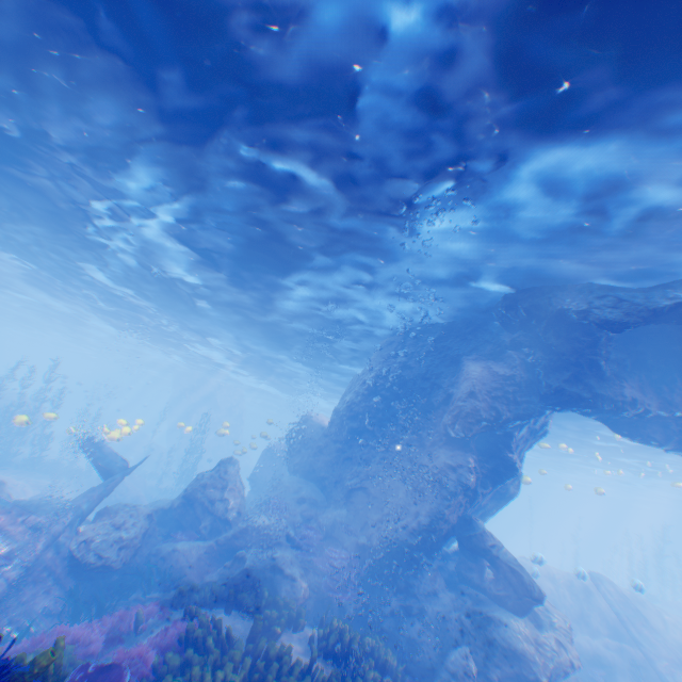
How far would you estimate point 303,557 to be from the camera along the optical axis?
13.4 meters

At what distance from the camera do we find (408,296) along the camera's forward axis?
43.8 feet

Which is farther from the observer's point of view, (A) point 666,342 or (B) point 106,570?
(B) point 106,570

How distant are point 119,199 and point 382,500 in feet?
50.2

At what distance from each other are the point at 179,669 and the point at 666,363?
14969 mm

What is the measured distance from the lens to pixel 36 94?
27.9ft

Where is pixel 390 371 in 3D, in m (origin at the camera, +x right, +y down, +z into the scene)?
(2.34, 1.44, 16.12)

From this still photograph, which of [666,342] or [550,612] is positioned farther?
[550,612]

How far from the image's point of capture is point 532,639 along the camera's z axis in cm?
1038

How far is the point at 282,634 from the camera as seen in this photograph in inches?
352

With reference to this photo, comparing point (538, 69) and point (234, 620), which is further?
point (234, 620)

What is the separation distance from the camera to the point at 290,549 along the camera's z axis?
1352cm

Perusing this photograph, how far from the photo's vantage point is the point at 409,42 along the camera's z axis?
5.57 meters

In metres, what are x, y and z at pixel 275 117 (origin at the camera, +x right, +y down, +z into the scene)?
(-1.44, -4.89, 7.47)

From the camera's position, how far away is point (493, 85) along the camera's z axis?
5859 mm

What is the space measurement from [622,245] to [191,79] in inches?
418

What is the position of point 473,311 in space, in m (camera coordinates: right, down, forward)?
(5.12, -1.13, 13.17)

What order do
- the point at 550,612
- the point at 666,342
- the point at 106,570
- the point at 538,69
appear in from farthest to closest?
the point at 550,612 > the point at 106,570 > the point at 666,342 > the point at 538,69

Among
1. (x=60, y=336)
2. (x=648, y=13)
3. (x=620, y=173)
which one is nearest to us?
(x=648, y=13)

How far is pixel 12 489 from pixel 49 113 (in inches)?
855

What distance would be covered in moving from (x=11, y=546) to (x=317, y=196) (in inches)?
557

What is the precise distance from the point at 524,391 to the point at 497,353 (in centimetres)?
168

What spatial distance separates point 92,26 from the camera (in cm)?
660
